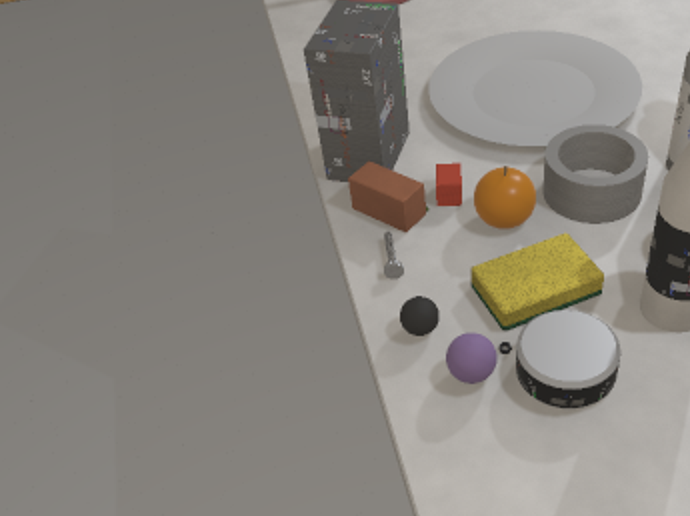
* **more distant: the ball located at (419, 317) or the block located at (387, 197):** block
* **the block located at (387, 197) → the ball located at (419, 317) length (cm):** 15.9
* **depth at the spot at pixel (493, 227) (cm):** 82.7
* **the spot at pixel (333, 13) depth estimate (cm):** 85.6
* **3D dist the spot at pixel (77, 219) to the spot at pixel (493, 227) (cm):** 152.4
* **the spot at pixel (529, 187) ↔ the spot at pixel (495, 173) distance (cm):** 3.6
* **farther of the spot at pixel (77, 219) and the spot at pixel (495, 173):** spot at pixel (77, 219)
